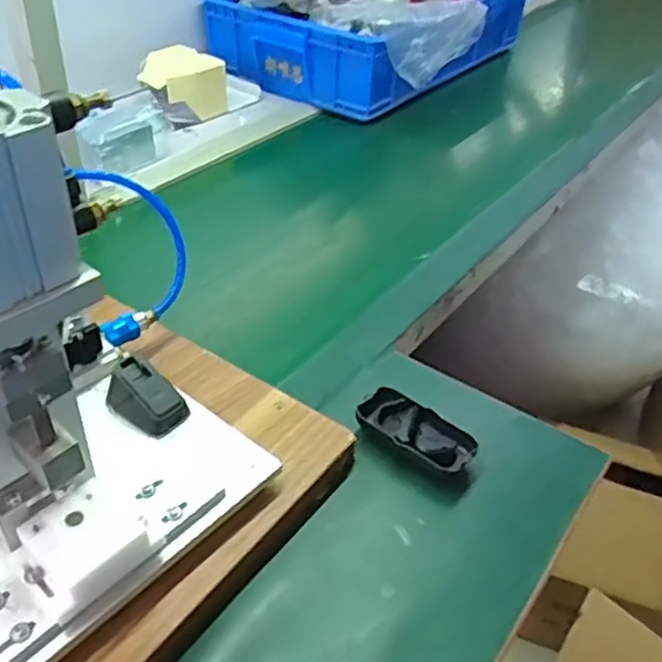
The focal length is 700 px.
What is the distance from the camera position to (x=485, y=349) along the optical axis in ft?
4.892

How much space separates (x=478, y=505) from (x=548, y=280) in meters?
0.829

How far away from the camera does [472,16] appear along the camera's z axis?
44.35 inches

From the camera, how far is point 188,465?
54.4 centimetres

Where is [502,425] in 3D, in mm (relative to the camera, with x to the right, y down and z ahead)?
(160, 89, 660)

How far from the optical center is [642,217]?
1.299 metres

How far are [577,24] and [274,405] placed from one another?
1.777m

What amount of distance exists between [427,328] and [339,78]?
1.741 ft

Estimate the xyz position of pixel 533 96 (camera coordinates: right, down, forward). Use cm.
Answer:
(71.6, -83.0, 249.4)

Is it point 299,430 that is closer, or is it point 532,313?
point 299,430

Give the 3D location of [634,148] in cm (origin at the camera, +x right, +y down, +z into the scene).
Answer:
(55.9, -33.6, 129.9)

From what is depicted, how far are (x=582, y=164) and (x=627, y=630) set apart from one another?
2.101 feet

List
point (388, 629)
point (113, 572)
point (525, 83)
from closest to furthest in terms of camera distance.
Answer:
point (113, 572), point (388, 629), point (525, 83)

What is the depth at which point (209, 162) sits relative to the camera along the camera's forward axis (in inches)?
42.07

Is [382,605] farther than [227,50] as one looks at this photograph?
No

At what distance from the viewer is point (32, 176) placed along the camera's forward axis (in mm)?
300

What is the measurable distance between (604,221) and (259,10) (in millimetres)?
724

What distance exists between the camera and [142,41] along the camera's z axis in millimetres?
1231

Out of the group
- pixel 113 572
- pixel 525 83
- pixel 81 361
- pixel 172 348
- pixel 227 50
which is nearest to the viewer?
pixel 113 572

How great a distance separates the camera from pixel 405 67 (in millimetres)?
1122

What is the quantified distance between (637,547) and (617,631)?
1.673 ft

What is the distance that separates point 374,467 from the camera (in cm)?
61.8
